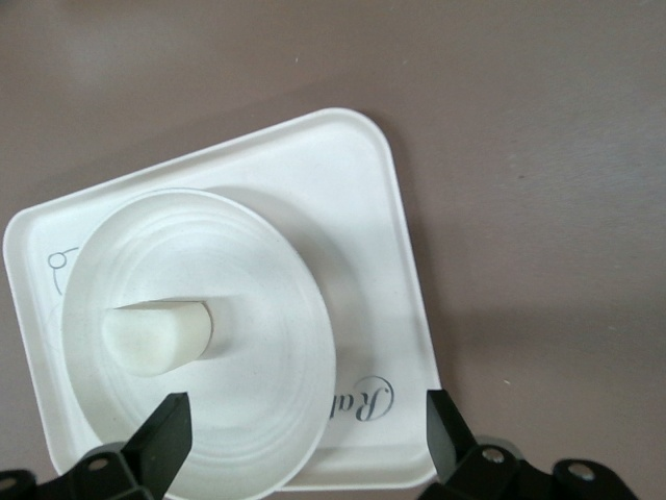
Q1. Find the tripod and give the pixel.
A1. There isn't a tripod in this view.

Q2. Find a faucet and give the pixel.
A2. I don't see the faucet anywhere in the frame.

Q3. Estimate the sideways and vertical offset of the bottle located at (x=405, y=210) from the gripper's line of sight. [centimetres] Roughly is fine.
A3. I can't spot any bottle.

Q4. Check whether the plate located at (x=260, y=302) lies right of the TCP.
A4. no

